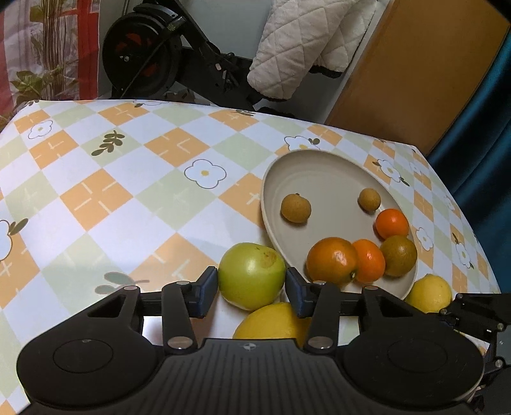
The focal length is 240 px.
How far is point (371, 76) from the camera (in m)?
0.46
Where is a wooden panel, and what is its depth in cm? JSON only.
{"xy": [415, 70], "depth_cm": 40.2}
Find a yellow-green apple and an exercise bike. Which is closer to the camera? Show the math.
Yellow-green apple: pixel (252, 275), depth ≈ 13.7 cm
Exercise bike: pixel (150, 61), depth ≈ 83.7 cm
Depths: 13.7 < 83.7
Answer: yellow-green apple
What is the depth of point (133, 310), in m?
0.07
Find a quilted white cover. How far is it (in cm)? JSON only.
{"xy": [303, 48], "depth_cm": 54.2}
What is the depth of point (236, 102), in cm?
93.6
